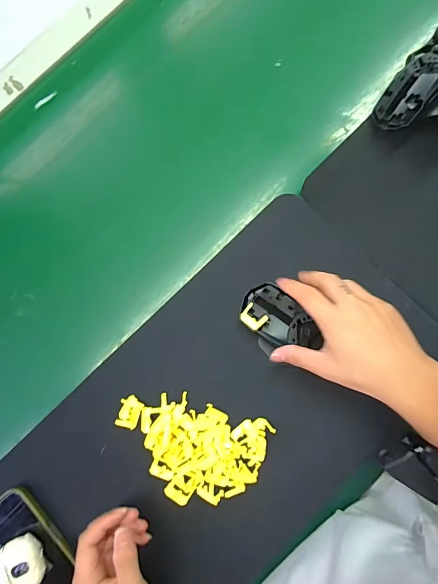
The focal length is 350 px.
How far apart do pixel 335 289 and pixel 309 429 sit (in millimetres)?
212

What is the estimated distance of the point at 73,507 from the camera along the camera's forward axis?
15.93 inches

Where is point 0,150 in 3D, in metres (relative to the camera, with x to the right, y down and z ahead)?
(-0.312, -0.202, 0.499)

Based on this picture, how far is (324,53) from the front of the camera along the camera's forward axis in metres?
0.654

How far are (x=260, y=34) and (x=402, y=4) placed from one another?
0.797 ft

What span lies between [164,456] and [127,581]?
11.4 centimetres

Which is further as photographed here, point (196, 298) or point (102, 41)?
point (102, 41)

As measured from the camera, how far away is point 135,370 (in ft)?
1.430

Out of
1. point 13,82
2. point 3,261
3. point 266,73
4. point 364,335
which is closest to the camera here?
point 364,335

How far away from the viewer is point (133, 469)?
430 millimetres

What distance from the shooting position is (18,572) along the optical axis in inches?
14.42

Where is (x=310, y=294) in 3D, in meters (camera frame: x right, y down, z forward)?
(0.092, 0.003, 0.349)

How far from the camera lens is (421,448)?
0.323m

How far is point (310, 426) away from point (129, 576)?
25.5 centimetres

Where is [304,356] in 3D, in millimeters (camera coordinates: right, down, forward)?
(86, 65, 352)

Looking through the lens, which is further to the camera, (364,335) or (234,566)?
(234,566)

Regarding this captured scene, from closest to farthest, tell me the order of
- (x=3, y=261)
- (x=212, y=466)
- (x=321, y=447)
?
(x=212, y=466) < (x=321, y=447) < (x=3, y=261)

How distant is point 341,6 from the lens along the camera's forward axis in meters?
0.607

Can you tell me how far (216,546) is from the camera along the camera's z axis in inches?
16.68

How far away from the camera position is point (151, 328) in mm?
439

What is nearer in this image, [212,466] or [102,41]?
[212,466]

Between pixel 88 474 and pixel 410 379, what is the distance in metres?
0.363

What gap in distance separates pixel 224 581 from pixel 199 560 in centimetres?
3.5
